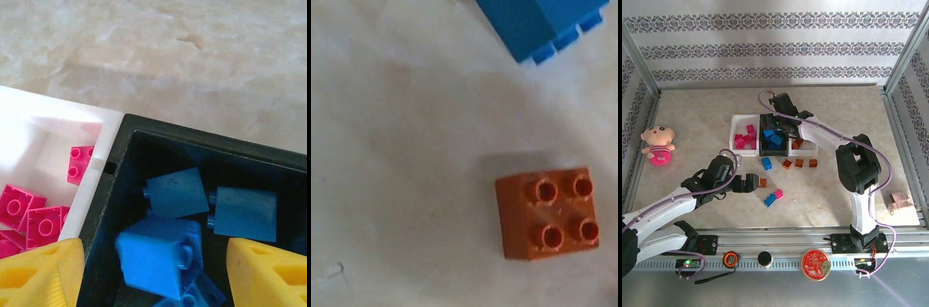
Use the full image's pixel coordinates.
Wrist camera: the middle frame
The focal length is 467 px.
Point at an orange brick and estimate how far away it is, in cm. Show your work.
Position in the image: (548, 213)
Edge pixels: (500, 220), (593, 207)
Apparent size = √((593 - 500)² + (220 - 207)²) = 94 px
True size ≈ 3.6 cm
Distance from the camera = focal length × true size / apparent size = 467 × 3.6 / 94 = 17.9 cm
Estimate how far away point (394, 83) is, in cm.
16.8
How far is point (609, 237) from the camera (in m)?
0.203
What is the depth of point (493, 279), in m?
0.176
